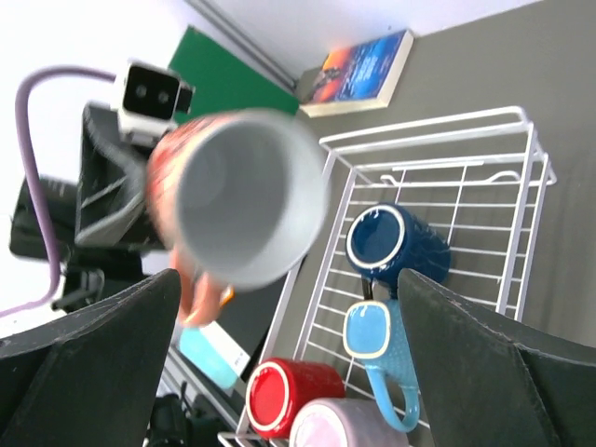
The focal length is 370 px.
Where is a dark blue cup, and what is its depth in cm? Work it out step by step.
Pixel: (387, 239)
Opposite edges: (354, 222), (440, 282)
Apparent size = √((440 - 354)² + (282 - 222)²) = 105 px
Actual size ≈ 11.5 cm
Depth = focal length × actual size / apparent size = 370 × 11.5 / 105 = 40.5 cm
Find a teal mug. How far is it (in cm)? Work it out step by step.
Pixel: (375, 340)
Opposite edges: (365, 300), (396, 429)
Apparent size = √((396 - 365)² + (429 - 300)²) = 133 px
Actual size ≈ 11.8 cm
Depth = focal length × actual size / apparent size = 370 × 11.8 / 133 = 32.8 cm
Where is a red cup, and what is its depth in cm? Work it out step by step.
Pixel: (282, 386)
Opposite edges: (249, 419), (324, 364)
Apparent size = √((324 - 249)² + (419 - 364)²) = 93 px
Actual size ≈ 10.7 cm
Depth = focal length × actual size / apparent size = 370 × 10.7 / 93 = 42.6 cm
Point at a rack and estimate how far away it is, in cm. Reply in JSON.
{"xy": [472, 172], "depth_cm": 46.6}
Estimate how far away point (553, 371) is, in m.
0.06
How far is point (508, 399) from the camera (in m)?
0.07
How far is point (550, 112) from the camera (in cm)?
43.2
